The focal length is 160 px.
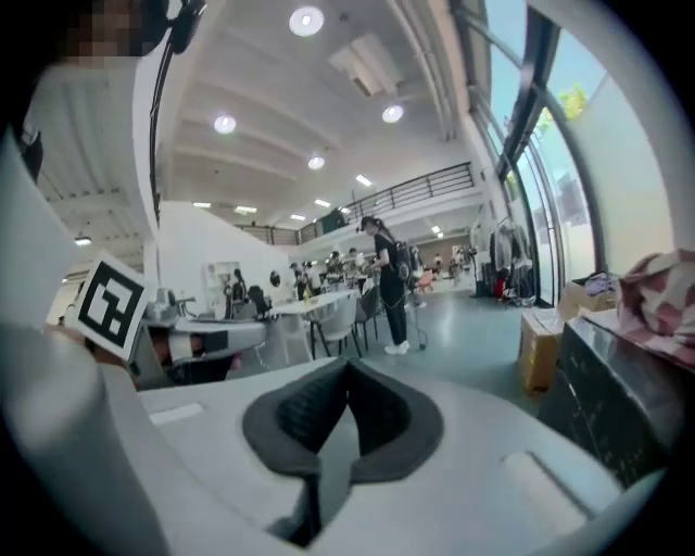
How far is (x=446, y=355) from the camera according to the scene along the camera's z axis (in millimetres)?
1478

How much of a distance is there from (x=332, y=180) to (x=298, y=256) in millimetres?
2868

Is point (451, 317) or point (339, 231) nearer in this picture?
point (451, 317)

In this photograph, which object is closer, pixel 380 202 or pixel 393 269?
pixel 393 269

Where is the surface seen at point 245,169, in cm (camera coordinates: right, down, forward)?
(-273.4, -285.9, 353.6)

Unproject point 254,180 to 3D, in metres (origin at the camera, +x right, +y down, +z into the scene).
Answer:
(-2.718, -2.791, 4.016)

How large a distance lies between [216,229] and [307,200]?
3.236 m

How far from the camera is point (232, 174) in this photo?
349.5cm

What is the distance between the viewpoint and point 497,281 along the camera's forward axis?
2636 mm

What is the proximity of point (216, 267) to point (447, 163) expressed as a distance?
616.6cm

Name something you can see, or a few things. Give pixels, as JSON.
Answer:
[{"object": "washing machine", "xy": [615, 396]}]

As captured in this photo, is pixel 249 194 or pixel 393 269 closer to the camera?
pixel 393 269

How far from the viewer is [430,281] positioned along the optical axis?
5.374 m

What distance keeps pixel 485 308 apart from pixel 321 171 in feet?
17.861

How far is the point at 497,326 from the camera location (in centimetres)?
168.4

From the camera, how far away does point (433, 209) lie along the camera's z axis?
12.730 ft

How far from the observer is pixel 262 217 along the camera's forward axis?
5.391 m

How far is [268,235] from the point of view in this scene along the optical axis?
205.96 inches
